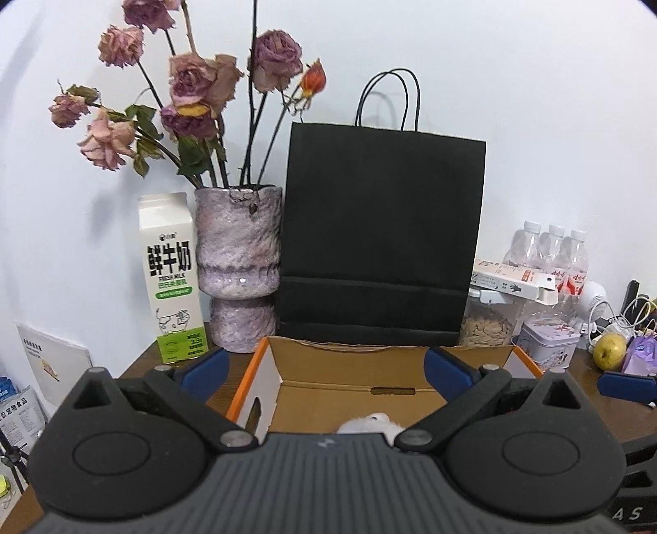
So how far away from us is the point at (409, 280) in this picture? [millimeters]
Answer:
397 mm.
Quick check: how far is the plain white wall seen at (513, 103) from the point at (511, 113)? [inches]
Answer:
0.9 in.
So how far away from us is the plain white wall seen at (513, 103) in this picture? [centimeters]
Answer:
40.9 cm.
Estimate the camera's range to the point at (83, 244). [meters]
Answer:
0.534 m.
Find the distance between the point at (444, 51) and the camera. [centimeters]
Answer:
39.3 cm.
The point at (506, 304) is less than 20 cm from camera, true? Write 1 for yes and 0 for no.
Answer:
0
